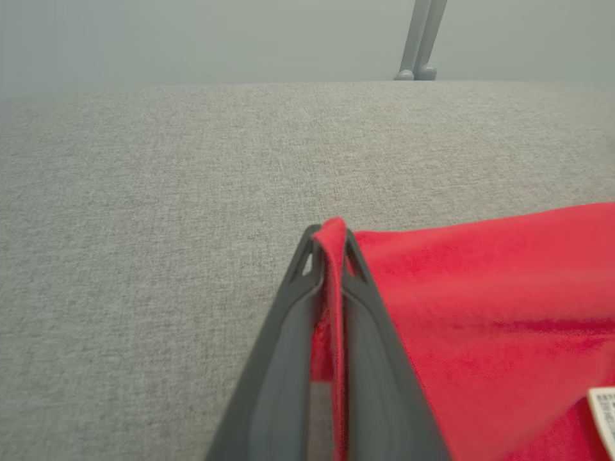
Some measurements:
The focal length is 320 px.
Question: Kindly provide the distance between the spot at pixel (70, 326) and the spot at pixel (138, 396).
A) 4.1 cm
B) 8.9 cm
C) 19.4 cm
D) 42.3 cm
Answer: A

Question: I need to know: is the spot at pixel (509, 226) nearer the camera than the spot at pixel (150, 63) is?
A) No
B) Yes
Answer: B

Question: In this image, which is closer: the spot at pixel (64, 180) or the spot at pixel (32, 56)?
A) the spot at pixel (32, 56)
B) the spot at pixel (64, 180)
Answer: B

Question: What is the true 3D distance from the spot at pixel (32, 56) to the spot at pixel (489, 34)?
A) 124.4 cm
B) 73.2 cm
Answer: B

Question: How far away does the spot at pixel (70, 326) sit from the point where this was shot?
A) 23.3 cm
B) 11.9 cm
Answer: B

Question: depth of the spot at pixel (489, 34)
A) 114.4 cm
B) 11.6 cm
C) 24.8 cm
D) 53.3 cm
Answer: D

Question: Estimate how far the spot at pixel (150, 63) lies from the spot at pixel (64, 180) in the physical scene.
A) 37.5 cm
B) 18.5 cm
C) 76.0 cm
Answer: A

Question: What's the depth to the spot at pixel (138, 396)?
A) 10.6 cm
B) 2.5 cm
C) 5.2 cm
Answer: A

